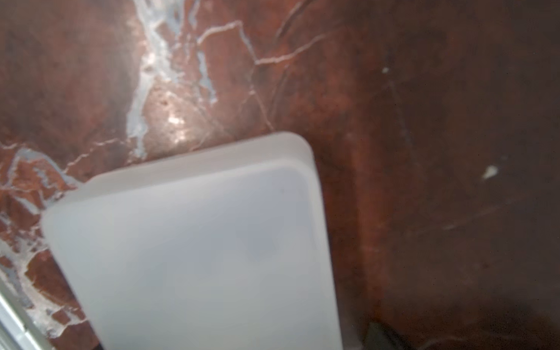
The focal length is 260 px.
[request] The point at 67,125 is how far from the camera?
1. 0.151 m
2. 0.309 m
3. 0.036 m
4. 0.074 m
[reply] 4
[request] Looking at this photo, what's the depth of the point at 446,276?
1. 0.040 m
2. 0.088 m
3. 0.018 m
[reply] 2
[request] Which of the point at 434,285 and the point at 347,23 is the camera farther from?
1. the point at 347,23
2. the point at 434,285
[reply] 2
[request] Check: the point at 319,118 nearer than 0.16 m to camera?
1. Yes
2. No
[reply] 1
[request] The point at 67,125 and the point at 517,30: distance?
1. 0.179 m
2. 0.261 m
3. 0.123 m
4. 0.380 m
[reply] 3
[request] Estimate the camera's range to the point at 517,30.
1. 0.098 m
2. 0.068 m
[reply] 2
[request] Find the depth of the point at 351,91.
1. 0.072 m
2. 0.033 m
3. 0.016 m
4. 0.153 m
[reply] 1
[request] Calculate the distance from the point at 347,23 to the point at 319,118.
[reply] 0.022 m.
